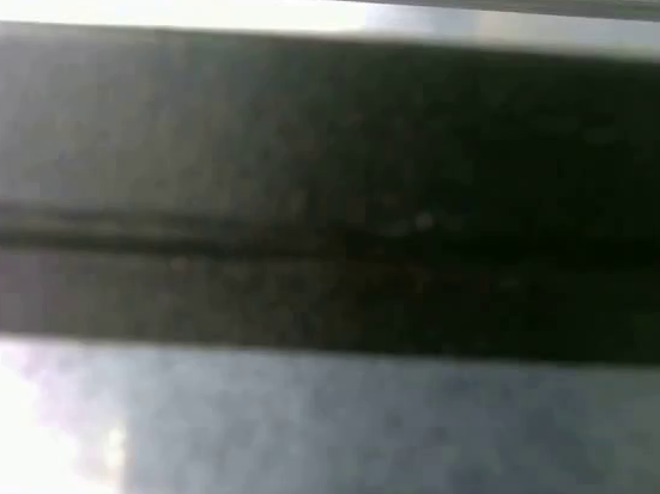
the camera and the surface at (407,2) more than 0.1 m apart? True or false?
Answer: True
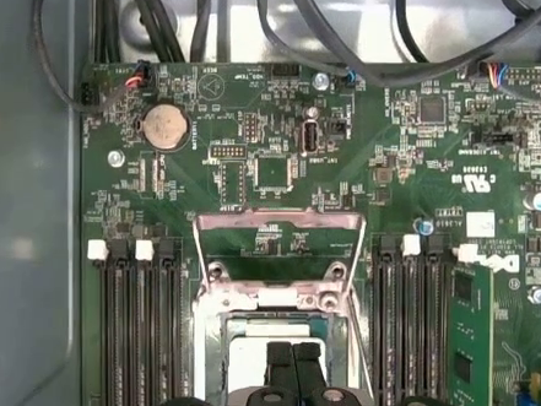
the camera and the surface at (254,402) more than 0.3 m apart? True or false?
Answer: False
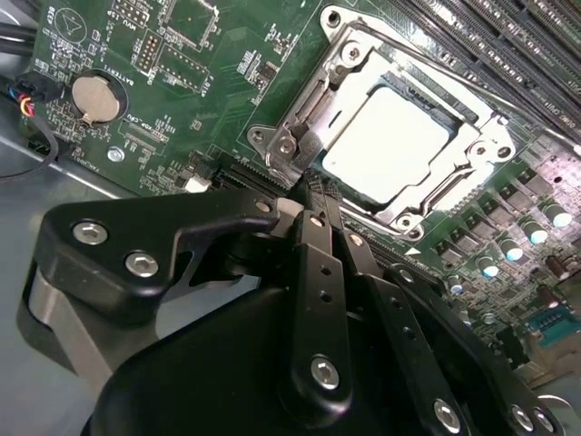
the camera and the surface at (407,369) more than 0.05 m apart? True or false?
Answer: True
